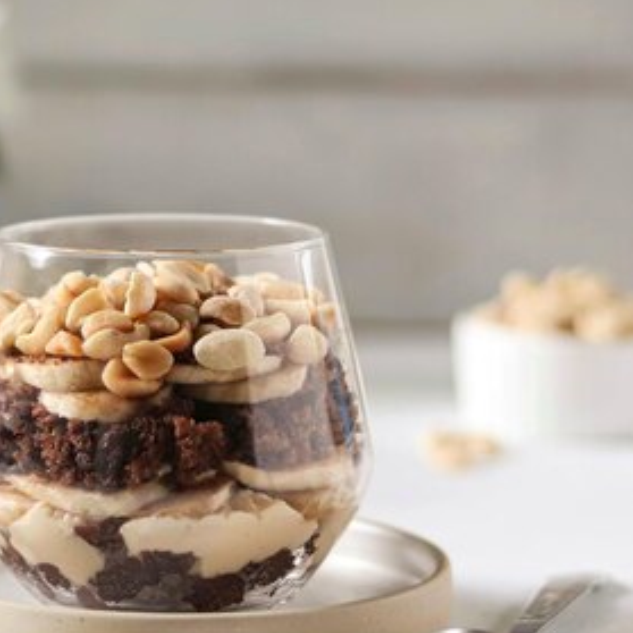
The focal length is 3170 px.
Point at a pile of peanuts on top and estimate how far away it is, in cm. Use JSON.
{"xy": [164, 323], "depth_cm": 74.2}
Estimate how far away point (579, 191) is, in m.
1.439
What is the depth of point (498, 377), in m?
1.112
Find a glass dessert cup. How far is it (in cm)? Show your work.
Location: (162, 411)
Endpoints: (53, 221), (275, 602)
Size in the image = sqrt((275 - 53)**2 + (602 - 221)**2) = 441 px
Real size ~ 10.5 cm
Distance from the camera = focal length * real size / size in the image = 3170 * 10.5 / 441 = 75.5 cm
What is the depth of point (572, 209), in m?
1.441
